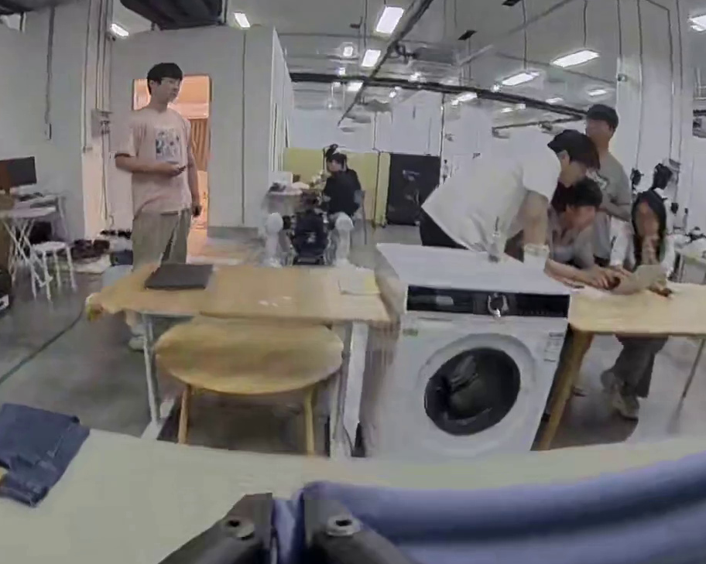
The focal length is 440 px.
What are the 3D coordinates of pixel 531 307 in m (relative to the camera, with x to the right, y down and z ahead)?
(0.570, 0.075, 1.343)

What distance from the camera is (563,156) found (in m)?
1.83

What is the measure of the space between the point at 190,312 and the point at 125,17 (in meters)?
6.20

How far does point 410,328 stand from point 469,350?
22.4 cm

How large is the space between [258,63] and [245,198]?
6.228 feet

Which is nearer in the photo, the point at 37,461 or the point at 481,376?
the point at 37,461

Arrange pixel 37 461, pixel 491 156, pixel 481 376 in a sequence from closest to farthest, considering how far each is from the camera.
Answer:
pixel 37 461 → pixel 481 376 → pixel 491 156

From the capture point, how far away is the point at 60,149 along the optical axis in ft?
15.24

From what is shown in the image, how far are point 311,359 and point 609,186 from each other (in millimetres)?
2010

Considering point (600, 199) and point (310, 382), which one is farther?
point (600, 199)

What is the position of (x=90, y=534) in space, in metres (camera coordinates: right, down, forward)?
(-0.420, 0.422, 0.559)

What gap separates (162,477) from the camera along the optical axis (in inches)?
29.29

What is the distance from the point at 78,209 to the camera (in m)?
4.87

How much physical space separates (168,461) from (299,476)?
0.28 m

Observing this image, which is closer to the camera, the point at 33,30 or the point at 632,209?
the point at 632,209

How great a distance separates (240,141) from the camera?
5693 millimetres

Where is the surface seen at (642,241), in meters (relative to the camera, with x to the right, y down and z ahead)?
(1.581, -0.230, 2.100)

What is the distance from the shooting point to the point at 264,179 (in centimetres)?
590.3

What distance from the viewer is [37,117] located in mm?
4471

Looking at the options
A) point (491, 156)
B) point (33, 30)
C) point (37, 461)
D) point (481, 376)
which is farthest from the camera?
point (33, 30)

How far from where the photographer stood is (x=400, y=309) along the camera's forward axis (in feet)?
4.35

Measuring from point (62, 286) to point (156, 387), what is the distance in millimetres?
2733

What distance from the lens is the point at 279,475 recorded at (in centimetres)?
82.1
